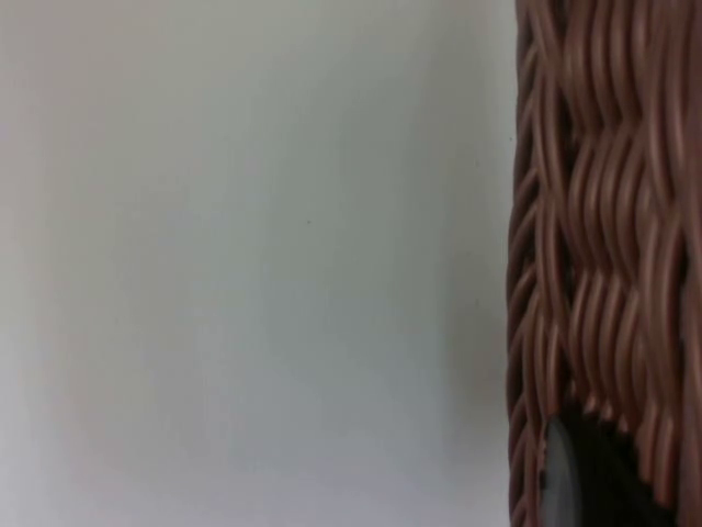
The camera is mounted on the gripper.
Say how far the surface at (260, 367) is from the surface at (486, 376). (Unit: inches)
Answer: Somewhere around 4.7 in.
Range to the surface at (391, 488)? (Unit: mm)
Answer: Close to 318 mm.
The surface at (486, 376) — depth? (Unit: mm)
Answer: Roughly 341 mm from the viewpoint.
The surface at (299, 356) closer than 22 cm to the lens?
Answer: Nope.
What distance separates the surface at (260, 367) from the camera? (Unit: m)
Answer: I'd estimate 0.287 m.
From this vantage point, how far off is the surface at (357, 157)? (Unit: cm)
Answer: Looks like 30.8 cm.
